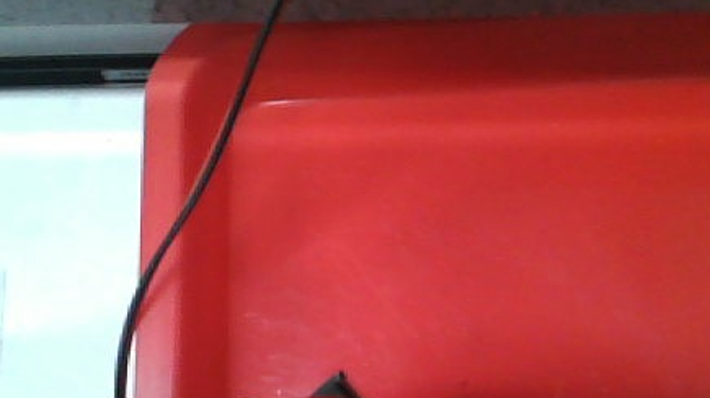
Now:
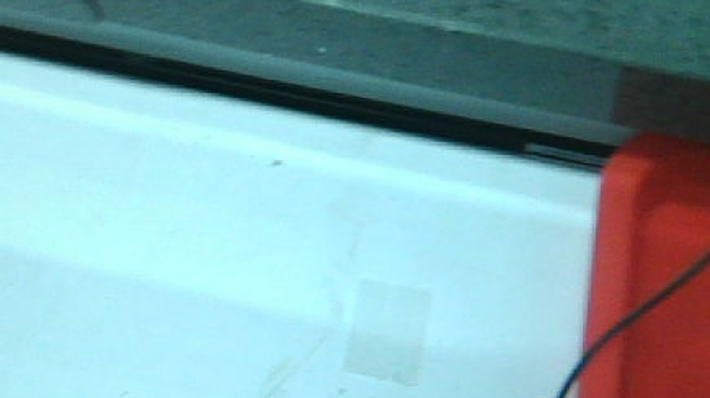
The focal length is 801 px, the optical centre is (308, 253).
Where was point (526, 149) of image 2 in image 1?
[105, 78]
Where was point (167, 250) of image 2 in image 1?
out of view
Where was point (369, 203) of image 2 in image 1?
out of view
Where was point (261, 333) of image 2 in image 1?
out of view
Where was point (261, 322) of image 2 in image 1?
out of view
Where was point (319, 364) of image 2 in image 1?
out of view
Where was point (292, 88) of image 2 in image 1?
out of view
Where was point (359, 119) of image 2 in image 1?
out of view
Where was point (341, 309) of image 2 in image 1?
out of view
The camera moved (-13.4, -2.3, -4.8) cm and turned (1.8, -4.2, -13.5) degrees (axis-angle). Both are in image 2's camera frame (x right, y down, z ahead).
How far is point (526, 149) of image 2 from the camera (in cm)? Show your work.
Same point in image 1: (105, 78)
Lens distortion: small
With the camera's turn undone = (105, 78) rotated by (-1.8, 4.2, 13.5) degrees = (209, 71)
Shift in x = 209 − 526 = -317 px
Pixels from centre = 209 − 308 = -99 px
Depth = (focal length × move right − pixels from centre × move ahead) / shift = (801 × (-13.4) − (-99) × (-4.8)) / (-317) = (-10733.4 − 475.2) / (-317) = -11208.6 / (-317) = 35.4 cm
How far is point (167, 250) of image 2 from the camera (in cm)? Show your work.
Same point in image 1: out of view, so can't triangulate
Estimated depth ≈ 34.8 cm
